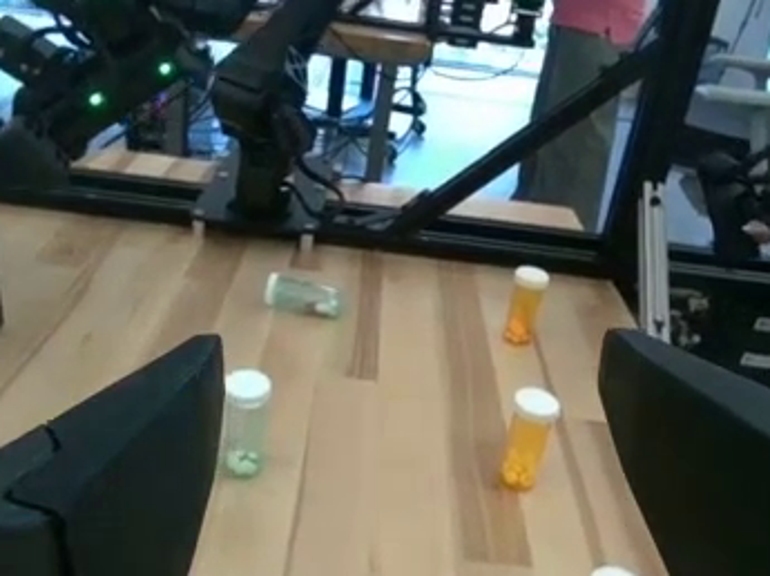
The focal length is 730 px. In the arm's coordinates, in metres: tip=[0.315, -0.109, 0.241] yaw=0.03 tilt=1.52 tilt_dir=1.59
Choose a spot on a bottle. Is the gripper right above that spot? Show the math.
Bottle: at (534, 402)
Going straight down, the gripper lands: below the picture
Offset right in the picture ≈ 0.129 m
Offset up in the picture ≈ 0.264 m
Picture right, in the arm's axes = (cos(yaw), sin(yaw)) = (cos(0.03), sin(0.03)) = (1.000, 0.030)
Picture up, in the arm's axes = (-sin(yaw), cos(yaw)) = (-0.030, 1.000)
Move = offset right × picture right + offset up × picture up = 0.129 × (1.000, 0.030) + 0.264 × (-0.030, 1.000) = (0.121, 0.268) m
Goal = tip + move = (0.315, -0.109) + (0.121, 0.268) = (0.436, 0.159) m
Length of the move = √(0.121² + 0.268²) = 0.294 m
Lined up (within 0.02 m)? 0.294 ≥ 0.02, so no
